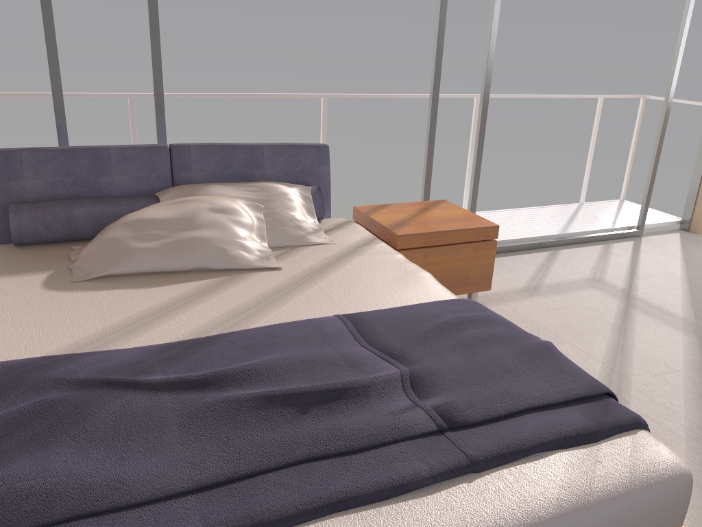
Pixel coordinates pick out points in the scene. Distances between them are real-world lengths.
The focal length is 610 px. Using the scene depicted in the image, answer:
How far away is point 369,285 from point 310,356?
689 millimetres

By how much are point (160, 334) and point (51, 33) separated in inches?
73.5

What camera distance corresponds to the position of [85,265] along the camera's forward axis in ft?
7.92

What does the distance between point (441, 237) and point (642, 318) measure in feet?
4.60

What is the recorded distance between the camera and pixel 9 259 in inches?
99.6

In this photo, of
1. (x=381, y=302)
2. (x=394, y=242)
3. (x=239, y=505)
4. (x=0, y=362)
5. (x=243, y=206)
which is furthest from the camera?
(x=394, y=242)

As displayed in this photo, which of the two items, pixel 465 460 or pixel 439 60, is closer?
pixel 465 460

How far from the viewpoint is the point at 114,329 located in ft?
6.52

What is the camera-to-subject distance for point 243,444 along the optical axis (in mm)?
1425

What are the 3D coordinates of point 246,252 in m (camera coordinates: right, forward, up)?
(-0.44, 2.57, 0.04)

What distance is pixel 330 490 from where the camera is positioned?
51.3 inches

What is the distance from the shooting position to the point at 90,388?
1611 millimetres

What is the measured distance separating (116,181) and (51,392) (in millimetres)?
1523

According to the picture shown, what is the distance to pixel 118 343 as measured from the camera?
6.25ft

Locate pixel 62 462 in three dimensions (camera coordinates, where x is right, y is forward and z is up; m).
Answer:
(-0.63, 1.33, -0.43)

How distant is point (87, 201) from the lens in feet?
8.95

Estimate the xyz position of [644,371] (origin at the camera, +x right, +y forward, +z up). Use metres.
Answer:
(1.46, 3.02, -0.54)

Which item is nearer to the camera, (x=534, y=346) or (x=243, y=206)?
(x=534, y=346)

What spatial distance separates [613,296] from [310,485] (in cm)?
315

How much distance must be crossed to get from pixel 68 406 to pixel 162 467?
36 cm

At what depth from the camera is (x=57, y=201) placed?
8.84ft

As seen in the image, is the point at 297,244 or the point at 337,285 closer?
the point at 337,285

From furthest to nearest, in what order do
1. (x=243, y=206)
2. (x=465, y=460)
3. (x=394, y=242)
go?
(x=394, y=242)
(x=243, y=206)
(x=465, y=460)
